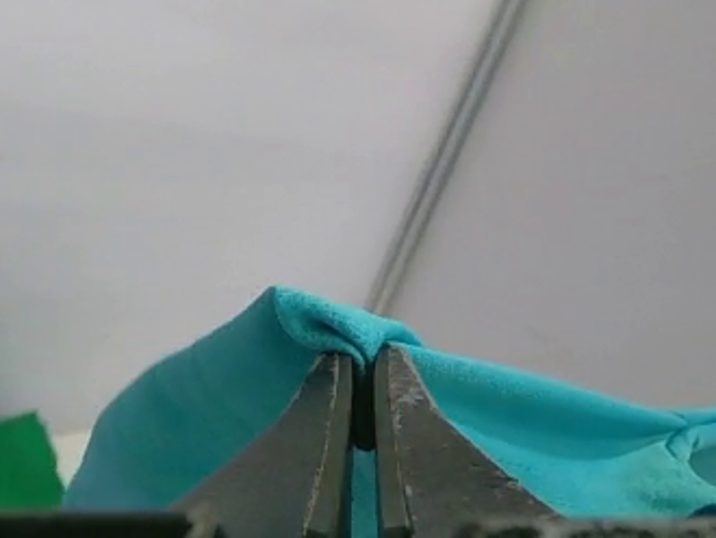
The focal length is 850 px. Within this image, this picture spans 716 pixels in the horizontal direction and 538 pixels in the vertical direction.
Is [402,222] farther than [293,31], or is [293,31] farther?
[402,222]

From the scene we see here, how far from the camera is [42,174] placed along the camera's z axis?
2.565 ft

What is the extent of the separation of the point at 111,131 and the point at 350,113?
0.971ft

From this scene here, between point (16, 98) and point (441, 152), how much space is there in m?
0.579

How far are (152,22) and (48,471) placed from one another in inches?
17.41

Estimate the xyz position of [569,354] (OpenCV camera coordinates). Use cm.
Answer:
(26.1, 10.8, 104.6)

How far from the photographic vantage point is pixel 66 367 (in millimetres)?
937

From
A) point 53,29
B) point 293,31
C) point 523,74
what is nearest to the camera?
point 53,29

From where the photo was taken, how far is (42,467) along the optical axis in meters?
0.832

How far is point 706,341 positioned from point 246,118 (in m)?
0.558

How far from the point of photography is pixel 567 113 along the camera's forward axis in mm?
1050

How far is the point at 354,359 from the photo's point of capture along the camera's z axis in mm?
139

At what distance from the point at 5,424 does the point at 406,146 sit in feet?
1.878

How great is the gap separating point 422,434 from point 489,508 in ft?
0.075

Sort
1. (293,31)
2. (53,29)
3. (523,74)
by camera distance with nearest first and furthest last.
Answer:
(53,29) < (293,31) < (523,74)

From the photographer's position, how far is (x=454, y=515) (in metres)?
0.077

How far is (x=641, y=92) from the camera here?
0.982 metres

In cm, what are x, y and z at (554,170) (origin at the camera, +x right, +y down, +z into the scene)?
(24.5, -12.3, 106.2)

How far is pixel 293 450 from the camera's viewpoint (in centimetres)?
9.6

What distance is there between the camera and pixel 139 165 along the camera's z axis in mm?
845

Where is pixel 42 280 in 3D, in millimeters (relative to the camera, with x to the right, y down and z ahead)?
(-316, 13, 849)

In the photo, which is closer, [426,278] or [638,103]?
[638,103]

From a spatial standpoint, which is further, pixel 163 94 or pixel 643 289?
pixel 643 289
